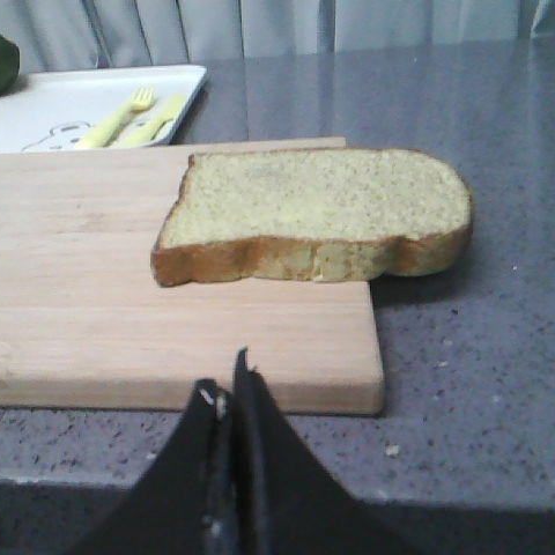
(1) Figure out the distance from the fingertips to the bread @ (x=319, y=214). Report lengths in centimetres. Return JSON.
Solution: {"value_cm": 16.5}
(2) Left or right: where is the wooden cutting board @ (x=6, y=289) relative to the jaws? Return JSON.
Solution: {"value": "left"}
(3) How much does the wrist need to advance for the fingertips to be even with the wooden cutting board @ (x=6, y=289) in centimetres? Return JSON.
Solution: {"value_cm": 14.2}
